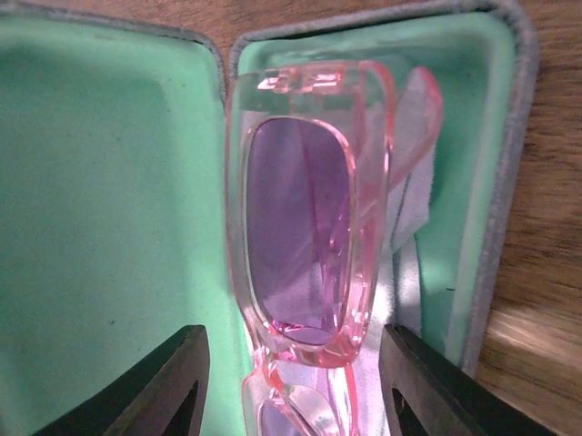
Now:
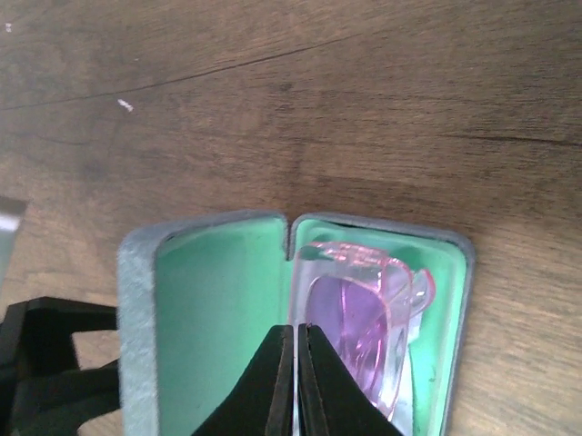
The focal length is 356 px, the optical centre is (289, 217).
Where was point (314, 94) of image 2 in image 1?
out of view
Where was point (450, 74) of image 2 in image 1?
out of view
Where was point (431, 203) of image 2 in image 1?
out of view
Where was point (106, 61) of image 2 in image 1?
out of view
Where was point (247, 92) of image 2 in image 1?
out of view
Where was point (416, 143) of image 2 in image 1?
out of view
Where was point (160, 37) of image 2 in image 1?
out of view
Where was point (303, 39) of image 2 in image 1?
out of view
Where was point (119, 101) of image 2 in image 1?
out of view
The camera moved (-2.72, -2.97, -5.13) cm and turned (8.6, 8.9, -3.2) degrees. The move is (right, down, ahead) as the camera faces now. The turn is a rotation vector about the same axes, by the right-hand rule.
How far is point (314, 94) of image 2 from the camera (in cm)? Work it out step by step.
Same point in image 1: out of view, so can't triangulate
Estimated depth ~ 15.0 cm
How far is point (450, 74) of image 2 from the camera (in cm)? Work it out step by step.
Same point in image 1: out of view, so can't triangulate
Estimated depth ~ 12.0 cm
